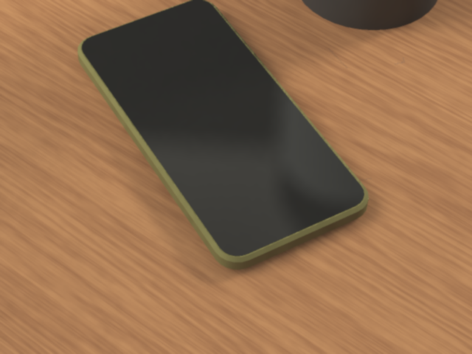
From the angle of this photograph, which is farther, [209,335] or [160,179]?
[160,179]

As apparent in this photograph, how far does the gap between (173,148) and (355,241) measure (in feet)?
0.298

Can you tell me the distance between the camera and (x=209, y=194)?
0.546 metres

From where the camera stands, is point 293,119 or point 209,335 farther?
point 293,119

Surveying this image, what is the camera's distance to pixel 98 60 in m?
0.598

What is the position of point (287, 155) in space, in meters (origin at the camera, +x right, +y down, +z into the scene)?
(0.023, -0.009, 0.561)

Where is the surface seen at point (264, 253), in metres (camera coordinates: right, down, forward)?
(0.012, 0.032, 0.528)

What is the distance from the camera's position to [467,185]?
563mm

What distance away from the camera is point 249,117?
57.6 centimetres

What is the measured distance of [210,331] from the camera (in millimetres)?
510

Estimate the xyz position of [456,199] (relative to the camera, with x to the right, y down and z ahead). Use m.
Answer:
(0.097, 0.010, 0.557)

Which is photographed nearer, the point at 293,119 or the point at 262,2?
the point at 293,119

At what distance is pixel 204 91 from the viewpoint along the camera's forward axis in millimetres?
586

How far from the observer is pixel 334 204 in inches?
21.40

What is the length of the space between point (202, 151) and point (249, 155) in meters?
0.021

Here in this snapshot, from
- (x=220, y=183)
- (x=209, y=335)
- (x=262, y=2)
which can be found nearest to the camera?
(x=209, y=335)

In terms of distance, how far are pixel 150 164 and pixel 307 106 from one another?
0.268 ft

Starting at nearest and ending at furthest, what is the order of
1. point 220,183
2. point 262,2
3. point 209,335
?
point 209,335, point 220,183, point 262,2

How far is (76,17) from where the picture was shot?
630 mm

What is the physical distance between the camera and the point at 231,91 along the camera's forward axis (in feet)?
1.925

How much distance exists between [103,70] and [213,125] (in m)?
0.062

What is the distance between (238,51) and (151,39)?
0.042 meters

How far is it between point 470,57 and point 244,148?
130mm
